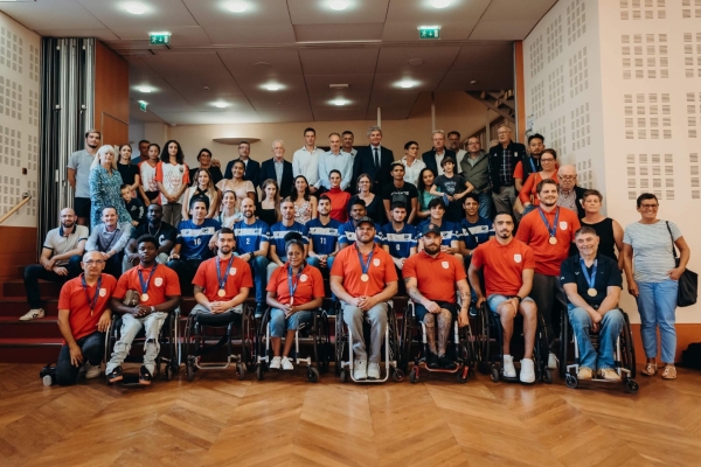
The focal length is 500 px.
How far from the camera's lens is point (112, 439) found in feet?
8.57

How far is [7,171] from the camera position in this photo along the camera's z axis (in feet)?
18.8

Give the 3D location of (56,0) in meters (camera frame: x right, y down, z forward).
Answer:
(-3.14, -2.49, 5.36)

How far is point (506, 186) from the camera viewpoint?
575 cm

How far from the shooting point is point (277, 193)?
5.83m

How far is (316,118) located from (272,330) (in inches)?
311

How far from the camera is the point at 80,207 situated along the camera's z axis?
5.91 meters

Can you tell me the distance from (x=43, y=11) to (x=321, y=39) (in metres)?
3.20

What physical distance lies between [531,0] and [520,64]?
130cm

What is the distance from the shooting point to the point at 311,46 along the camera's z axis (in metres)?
6.76

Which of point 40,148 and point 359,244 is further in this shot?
point 40,148

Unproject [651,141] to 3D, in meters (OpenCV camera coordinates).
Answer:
(2.79, -0.85, 4.66)

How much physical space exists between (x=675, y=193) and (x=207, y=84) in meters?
6.95

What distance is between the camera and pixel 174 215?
20.2ft

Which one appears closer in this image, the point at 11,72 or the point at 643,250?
the point at 643,250

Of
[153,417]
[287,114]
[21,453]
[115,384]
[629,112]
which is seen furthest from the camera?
[287,114]

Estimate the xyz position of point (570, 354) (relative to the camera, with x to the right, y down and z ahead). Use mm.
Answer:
(1918, 1053, 4375)

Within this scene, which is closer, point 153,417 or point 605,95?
point 153,417

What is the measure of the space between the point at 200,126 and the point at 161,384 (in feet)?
29.1

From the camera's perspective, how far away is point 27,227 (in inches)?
238

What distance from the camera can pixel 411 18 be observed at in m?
5.95

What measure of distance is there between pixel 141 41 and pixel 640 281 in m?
6.37

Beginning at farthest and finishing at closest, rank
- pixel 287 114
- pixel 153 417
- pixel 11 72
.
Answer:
pixel 287 114
pixel 11 72
pixel 153 417
